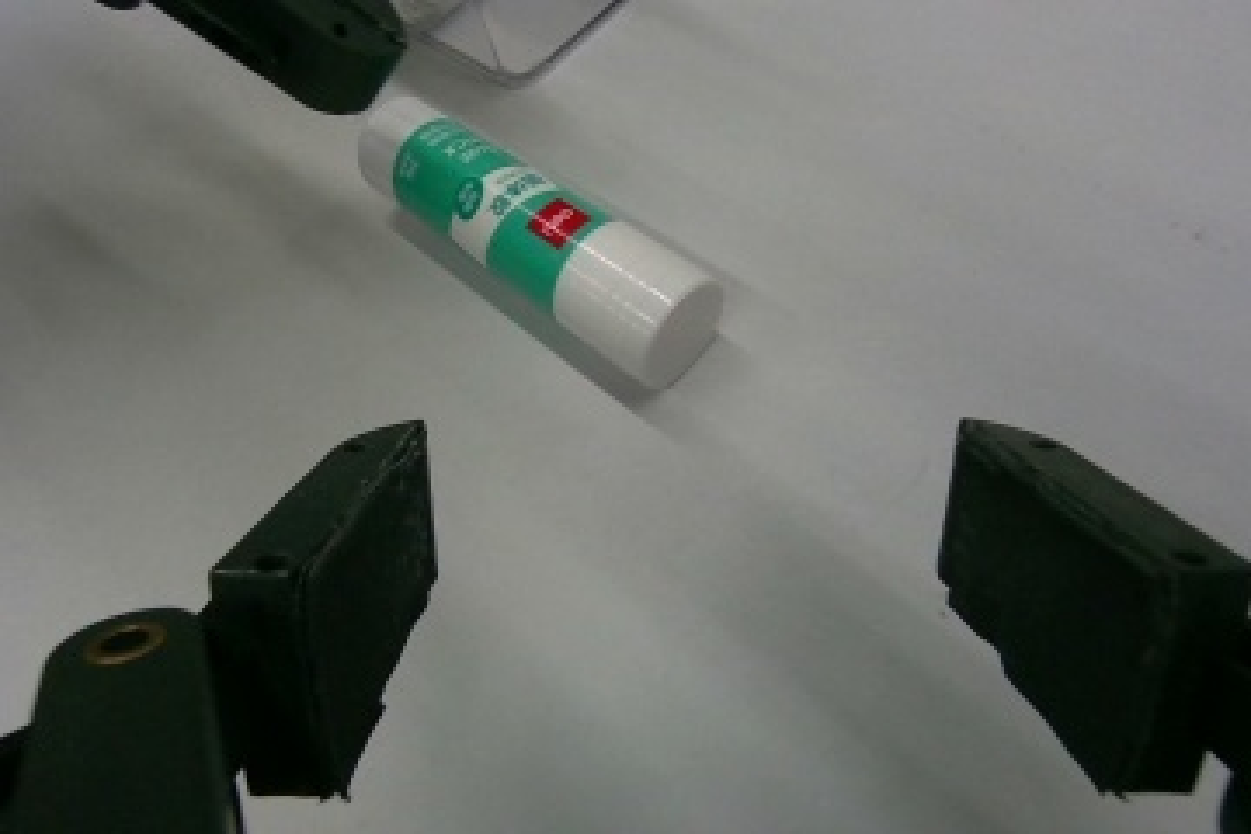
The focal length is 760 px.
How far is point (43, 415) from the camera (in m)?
0.186
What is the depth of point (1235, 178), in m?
0.165
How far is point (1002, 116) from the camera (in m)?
0.182
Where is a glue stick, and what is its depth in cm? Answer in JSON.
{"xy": [623, 290], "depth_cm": 14.9}
